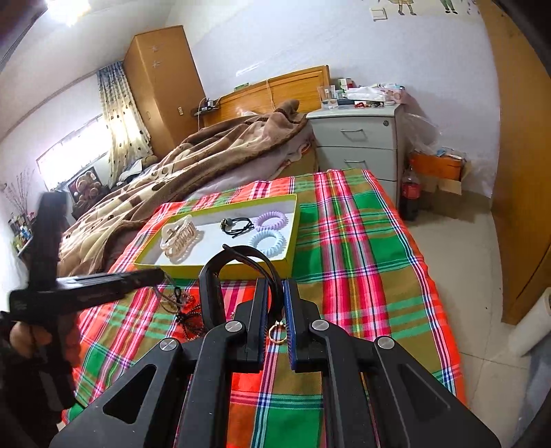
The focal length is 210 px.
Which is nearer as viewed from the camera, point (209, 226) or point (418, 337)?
point (418, 337)

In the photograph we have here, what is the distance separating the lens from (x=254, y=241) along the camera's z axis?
0.317 m

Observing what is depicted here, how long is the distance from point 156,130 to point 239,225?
7.402 feet

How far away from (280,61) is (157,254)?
5.102 feet

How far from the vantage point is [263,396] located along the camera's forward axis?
143 millimetres

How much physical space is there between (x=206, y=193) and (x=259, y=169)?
22.4cm

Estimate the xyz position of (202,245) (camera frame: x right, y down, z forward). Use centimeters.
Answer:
(-12.4, 2.5, 35.4)

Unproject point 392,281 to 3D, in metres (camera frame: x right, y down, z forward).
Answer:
(0.130, 0.055, 0.202)

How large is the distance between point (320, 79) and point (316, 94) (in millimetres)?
101

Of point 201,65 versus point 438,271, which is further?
point 201,65

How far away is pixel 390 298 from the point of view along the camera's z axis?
0.187m

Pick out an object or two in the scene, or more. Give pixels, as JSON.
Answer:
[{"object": "small gold ring", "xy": [277, 336]}, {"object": "black headband", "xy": [238, 261]}]

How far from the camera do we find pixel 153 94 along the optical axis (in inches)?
59.96

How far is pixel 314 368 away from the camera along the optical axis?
2.42 inches

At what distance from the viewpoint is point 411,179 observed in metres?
0.849

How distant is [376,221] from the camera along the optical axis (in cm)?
28.3

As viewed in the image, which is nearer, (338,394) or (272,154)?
(338,394)

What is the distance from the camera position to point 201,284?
132mm
